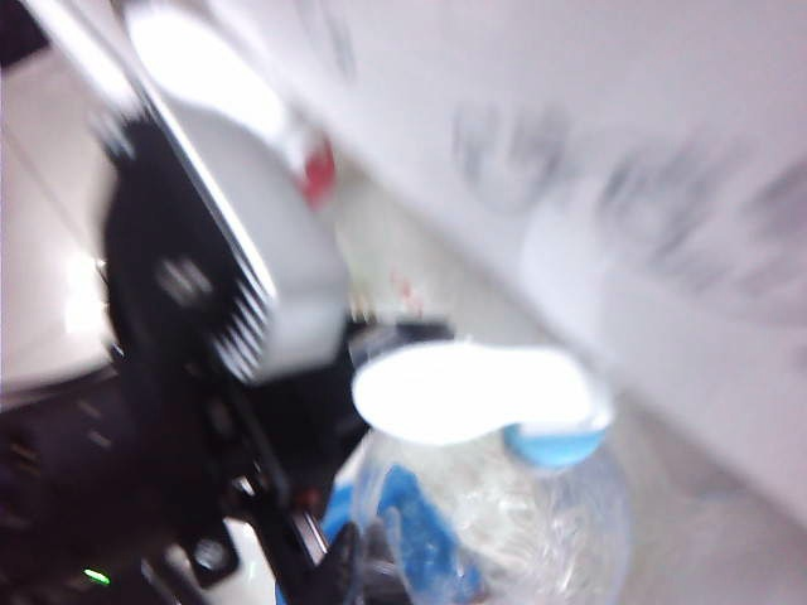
Input: How far ahead of the fingertips is the green light, measured along the gripper's pointing direction, in mm?
Output: Still 27 millimeters.
Input: Which way and how far, horizontally and vertically, to line the fingers up with the green light, in mm?
Output: Shift it 74 millimeters left and 59 millimeters down.
